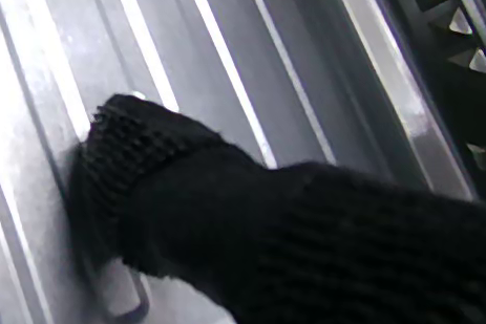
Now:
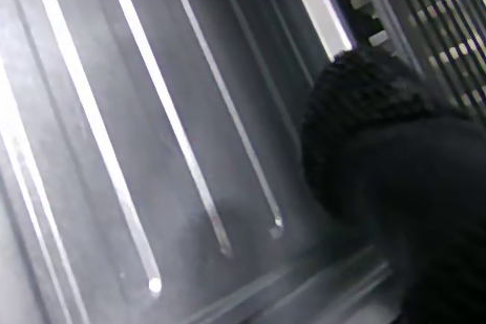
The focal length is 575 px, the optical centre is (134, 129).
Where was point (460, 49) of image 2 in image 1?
out of view
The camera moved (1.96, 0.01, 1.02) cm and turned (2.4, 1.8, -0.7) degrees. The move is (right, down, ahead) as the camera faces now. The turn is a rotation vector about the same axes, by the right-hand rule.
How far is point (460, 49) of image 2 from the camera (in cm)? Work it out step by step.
Same point in image 1: out of view, so can't triangulate
Estimated depth: about 24.0 cm
